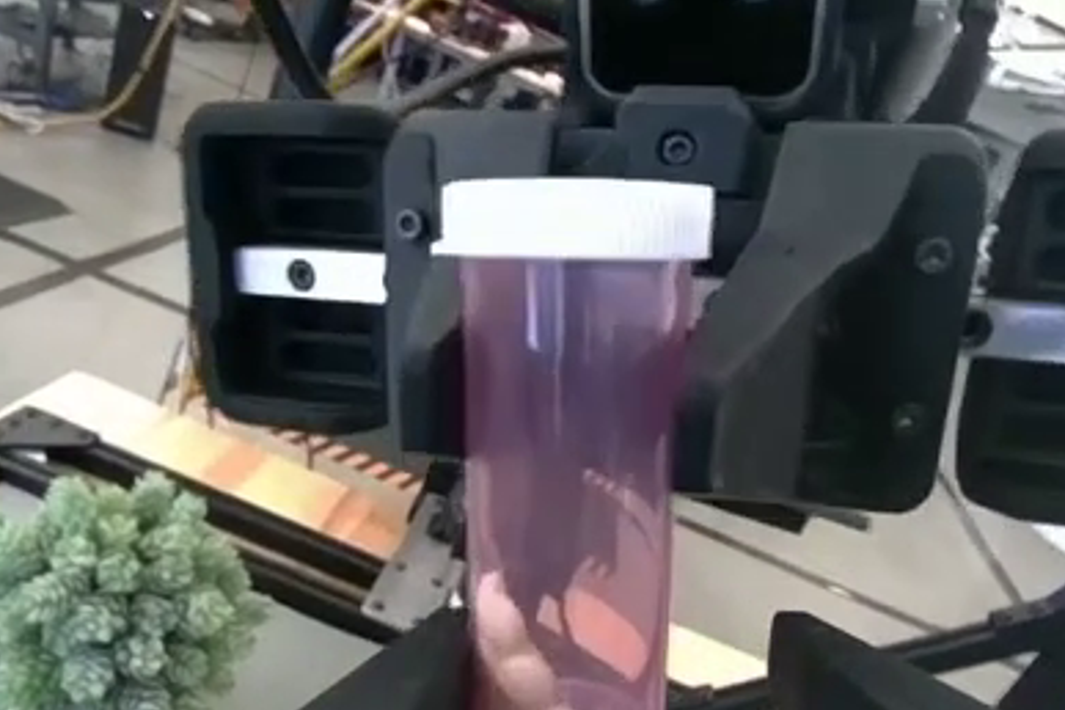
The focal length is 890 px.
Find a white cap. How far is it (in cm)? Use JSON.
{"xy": [510, 218], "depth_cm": 8.1}
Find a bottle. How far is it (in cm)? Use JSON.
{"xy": [576, 249], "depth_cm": 8.1}
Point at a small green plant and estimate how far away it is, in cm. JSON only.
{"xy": [105, 612], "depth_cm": 39.2}
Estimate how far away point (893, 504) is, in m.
0.145
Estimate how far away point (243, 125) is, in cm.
16.0
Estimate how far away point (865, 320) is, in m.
0.136
